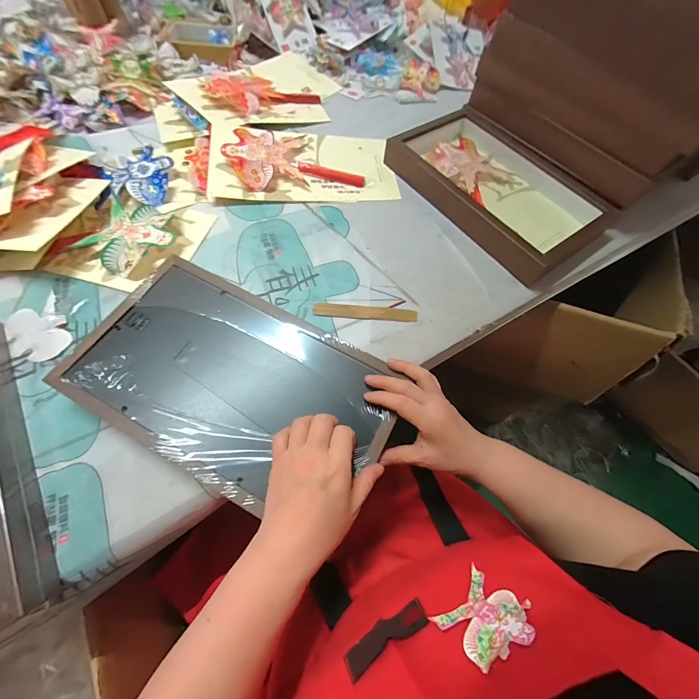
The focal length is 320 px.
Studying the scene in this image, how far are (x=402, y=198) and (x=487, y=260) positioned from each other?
187 millimetres

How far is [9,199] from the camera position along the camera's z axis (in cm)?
41.0

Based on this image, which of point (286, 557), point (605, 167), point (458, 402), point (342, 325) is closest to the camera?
point (286, 557)

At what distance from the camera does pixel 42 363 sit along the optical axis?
39.4 centimetres

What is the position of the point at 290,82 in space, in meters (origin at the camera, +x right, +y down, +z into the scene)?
(-0.129, -0.587, 0.697)

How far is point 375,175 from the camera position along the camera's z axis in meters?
0.584

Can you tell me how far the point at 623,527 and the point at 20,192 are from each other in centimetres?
82.3

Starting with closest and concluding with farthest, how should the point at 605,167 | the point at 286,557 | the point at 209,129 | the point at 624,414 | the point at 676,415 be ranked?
the point at 286,557
the point at 605,167
the point at 209,129
the point at 676,415
the point at 624,414

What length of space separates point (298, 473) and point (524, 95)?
2.420 feet

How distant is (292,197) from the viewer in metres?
0.539

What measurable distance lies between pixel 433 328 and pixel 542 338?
272 mm

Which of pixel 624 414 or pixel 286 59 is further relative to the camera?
pixel 624 414

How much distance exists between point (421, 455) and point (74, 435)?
0.390m

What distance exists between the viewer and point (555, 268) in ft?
1.593

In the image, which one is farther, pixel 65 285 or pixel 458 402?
pixel 458 402

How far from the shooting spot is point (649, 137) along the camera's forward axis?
1.527 ft

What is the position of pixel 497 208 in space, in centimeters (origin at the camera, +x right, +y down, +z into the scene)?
(25.9, -24.7, 55.3)

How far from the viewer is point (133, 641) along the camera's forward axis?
38.1 cm

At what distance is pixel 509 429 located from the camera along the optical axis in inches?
41.08

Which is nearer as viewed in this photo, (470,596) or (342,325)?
(470,596)

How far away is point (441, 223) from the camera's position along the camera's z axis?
1.749 ft

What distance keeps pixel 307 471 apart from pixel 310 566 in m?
0.068

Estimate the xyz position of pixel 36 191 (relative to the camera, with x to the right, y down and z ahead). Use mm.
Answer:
(-432, -217, 436)
